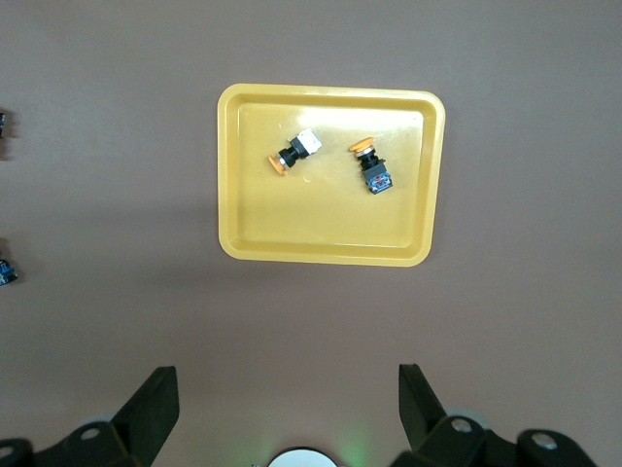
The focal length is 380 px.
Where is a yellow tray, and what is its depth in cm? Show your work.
Location: (314, 214)
Opposite edges: (217, 169), (438, 180)
Size in the image = sqrt((438 - 217)**2 + (180 - 169)**2) = 221 px
Real size ~ 33.2 cm
Distance from the camera = focal length * real size / size in the image = 380 * 33.2 / 221 = 57.1 cm
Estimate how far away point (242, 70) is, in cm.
56.0
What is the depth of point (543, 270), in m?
0.615
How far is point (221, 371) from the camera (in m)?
0.673
